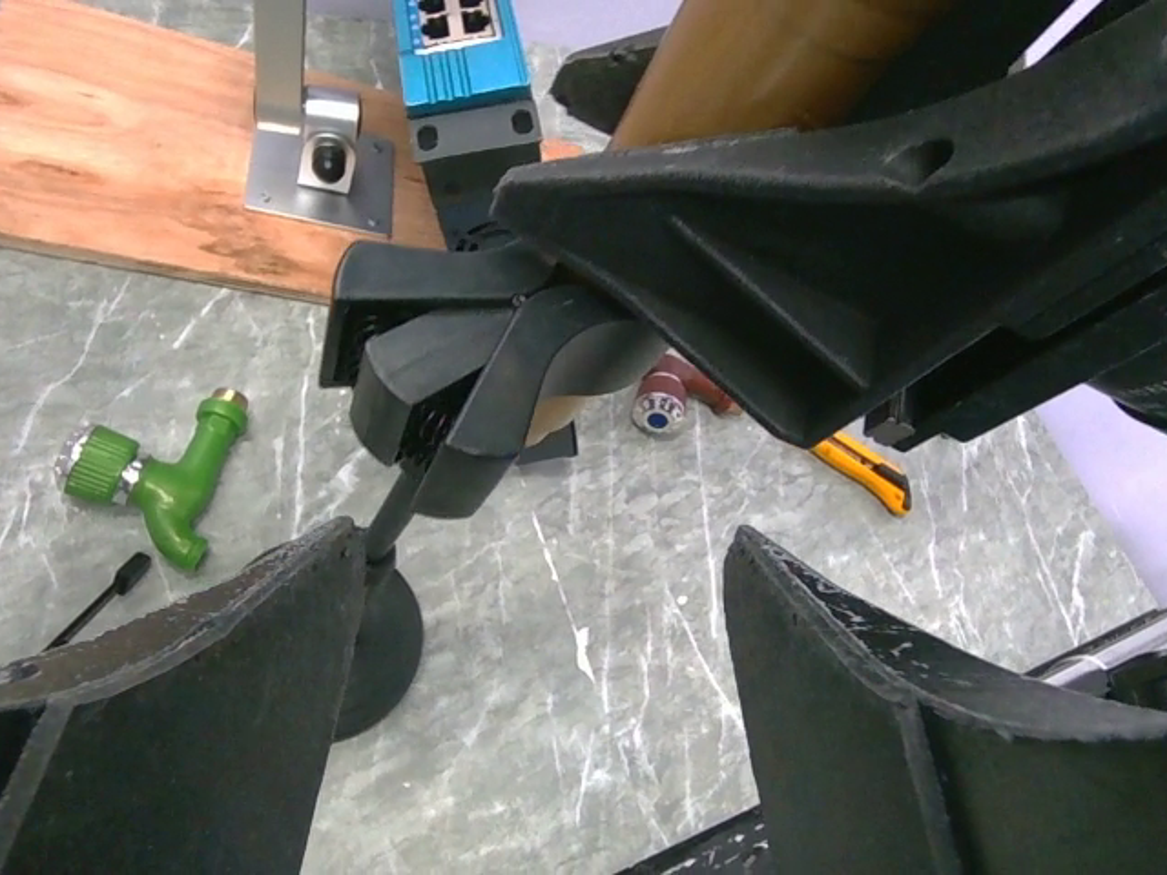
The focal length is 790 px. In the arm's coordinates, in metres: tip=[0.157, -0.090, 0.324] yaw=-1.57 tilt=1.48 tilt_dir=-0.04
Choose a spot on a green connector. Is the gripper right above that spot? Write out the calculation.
Green connector: pixel (108, 473)
Where the gripper would land: (315, 792)
Error right in the picture ~ -0.132 m
Error up in the picture ~ 0.134 m
Picture right, in the arm's axes = (cos(yaw), sin(yaw)) = (cos(-1.57), sin(-1.57)) = (0.001, -1.000)
Picture up, in the arm's axes = (-sin(yaw), cos(yaw)) = (1.000, 0.001)
Move = error right * picture right + error up * picture up = -0.132 * (0.001, -1.000) + 0.134 * (1.000, 0.001) = (0.134, 0.132) m
Goal = tip + move = (0.157, -0.090) + (0.134, 0.132) = (0.291, 0.042) m
Length of the move = sqrt(0.134**2 + 0.132**2) = 0.188 m
Lined up (within 0.02 m)? 0.188 >= 0.02, so no
